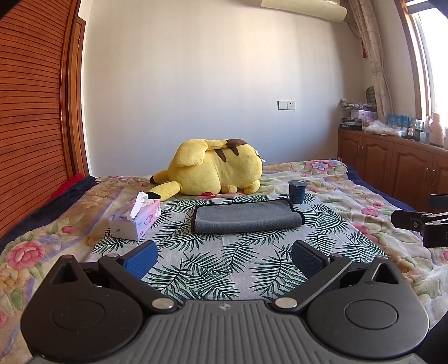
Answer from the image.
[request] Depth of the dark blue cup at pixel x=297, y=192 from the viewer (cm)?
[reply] Around 65 cm
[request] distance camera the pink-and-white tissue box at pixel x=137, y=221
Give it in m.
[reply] Around 0.47 m
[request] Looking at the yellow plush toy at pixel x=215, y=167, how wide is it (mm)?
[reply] Around 211 mm
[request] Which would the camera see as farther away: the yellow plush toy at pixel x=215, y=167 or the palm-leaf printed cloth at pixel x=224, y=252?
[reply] The yellow plush toy
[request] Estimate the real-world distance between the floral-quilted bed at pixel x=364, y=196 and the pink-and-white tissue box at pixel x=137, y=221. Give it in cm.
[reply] Around 85 cm
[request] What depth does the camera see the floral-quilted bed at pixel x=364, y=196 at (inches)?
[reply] Around 30 in
